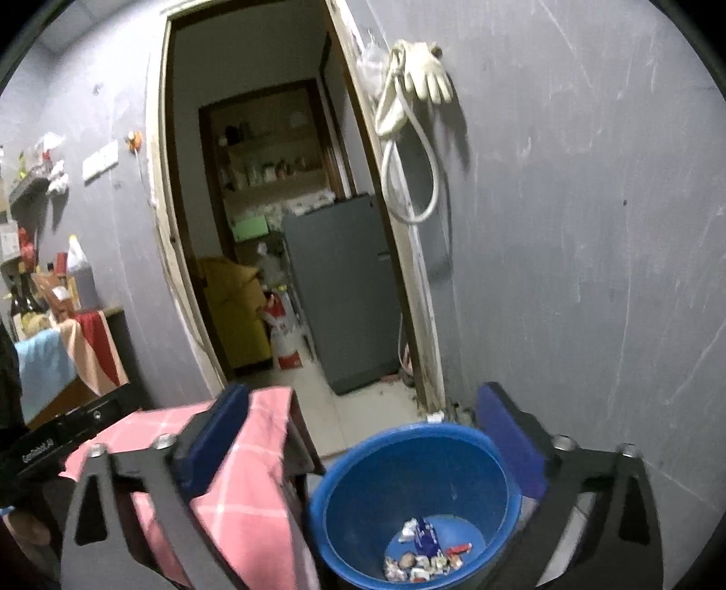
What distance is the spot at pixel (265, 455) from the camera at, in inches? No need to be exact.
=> 12
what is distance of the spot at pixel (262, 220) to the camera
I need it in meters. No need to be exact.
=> 1.78
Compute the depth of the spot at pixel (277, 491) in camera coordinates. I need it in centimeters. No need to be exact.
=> 25
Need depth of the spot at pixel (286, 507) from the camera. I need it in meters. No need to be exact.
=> 0.23
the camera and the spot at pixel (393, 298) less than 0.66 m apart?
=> No
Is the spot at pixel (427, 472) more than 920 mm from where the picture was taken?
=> No
